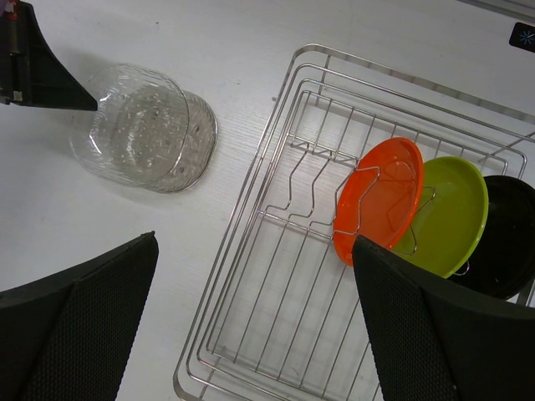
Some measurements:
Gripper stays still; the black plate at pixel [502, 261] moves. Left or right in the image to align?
left
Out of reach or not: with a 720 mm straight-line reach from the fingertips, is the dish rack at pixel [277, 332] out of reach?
No.
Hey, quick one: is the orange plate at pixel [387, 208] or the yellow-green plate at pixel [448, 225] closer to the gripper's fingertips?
orange plate
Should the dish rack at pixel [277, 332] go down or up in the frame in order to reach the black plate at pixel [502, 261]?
up
